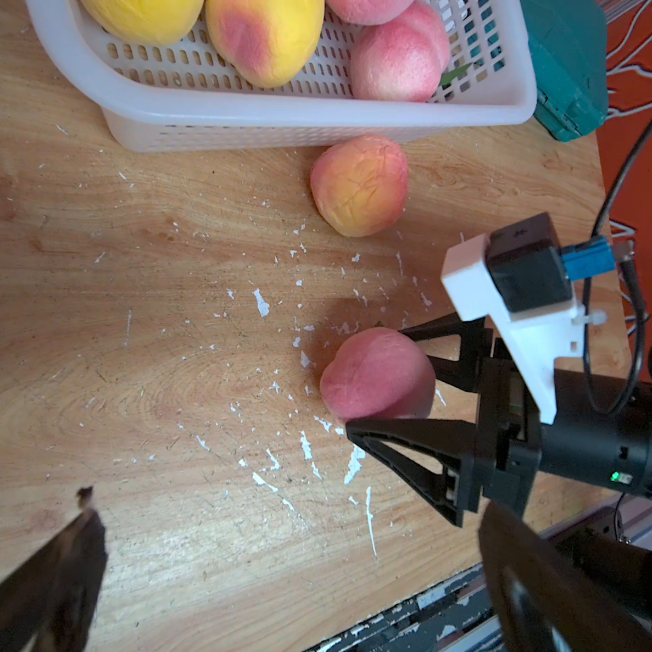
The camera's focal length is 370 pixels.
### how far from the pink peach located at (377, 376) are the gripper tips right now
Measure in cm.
15.2 centimetres

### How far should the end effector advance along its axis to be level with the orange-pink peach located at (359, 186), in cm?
20.6 centimetres

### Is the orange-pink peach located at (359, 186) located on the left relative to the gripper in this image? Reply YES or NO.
NO

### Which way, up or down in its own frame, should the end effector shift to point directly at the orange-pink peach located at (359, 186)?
up

